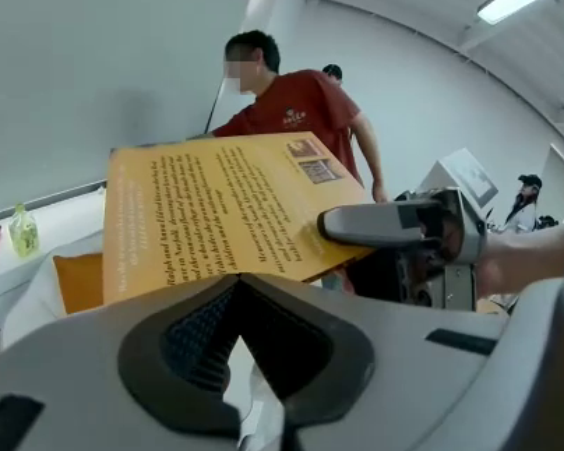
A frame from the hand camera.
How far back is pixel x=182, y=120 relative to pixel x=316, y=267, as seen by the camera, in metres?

1.014m

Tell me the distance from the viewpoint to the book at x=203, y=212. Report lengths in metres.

0.152m

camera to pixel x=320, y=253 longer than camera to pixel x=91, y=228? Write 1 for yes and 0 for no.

0

